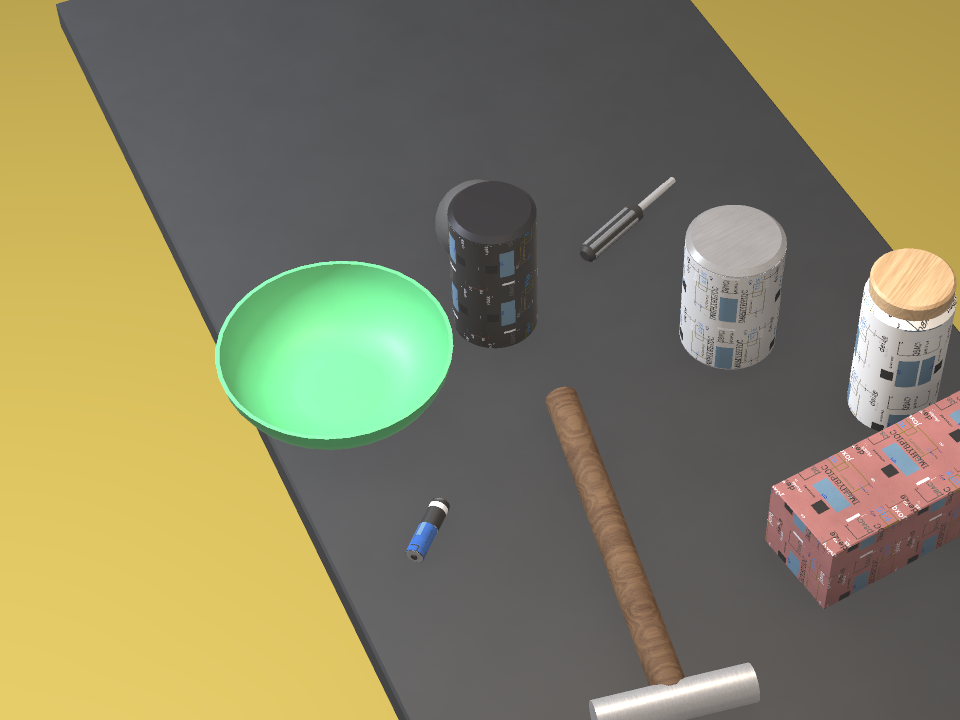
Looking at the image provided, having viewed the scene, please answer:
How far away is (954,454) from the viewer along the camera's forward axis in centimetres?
146.2

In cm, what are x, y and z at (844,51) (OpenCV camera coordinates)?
(52.8, -44.7, 305.3)

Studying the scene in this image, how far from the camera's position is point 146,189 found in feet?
5.752

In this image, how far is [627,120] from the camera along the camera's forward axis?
1.789 meters

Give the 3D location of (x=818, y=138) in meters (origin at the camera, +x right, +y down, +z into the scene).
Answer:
(0.471, -0.308, 2.934)

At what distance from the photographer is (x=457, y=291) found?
62.68 inches

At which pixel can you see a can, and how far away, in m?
(732, 286), 1.528 m

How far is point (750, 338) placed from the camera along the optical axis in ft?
5.163

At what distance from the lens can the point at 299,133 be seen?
5.874 feet

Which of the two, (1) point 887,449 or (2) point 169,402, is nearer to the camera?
(1) point 887,449

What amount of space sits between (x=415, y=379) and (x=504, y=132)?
0.292 m

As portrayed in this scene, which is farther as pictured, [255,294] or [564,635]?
[255,294]

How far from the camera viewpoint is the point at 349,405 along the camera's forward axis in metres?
1.584

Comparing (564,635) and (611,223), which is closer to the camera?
(564,635)

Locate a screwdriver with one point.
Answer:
(619, 225)

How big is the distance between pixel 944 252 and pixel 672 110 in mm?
1086

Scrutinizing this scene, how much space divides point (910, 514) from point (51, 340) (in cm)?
155.2

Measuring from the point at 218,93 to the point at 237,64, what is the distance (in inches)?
1.58

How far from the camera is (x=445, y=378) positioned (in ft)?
5.078
